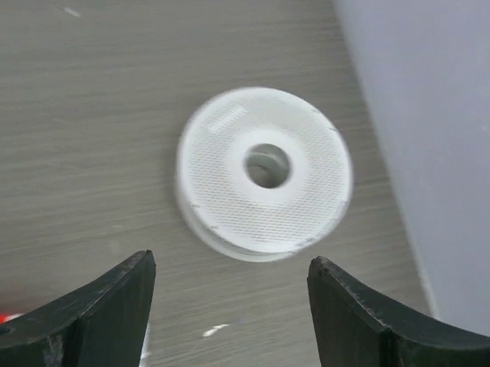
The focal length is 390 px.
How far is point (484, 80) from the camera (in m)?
0.417
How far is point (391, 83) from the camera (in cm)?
55.1
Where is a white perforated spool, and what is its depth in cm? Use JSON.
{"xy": [259, 222], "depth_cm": 40.9}
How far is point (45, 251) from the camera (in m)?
0.422
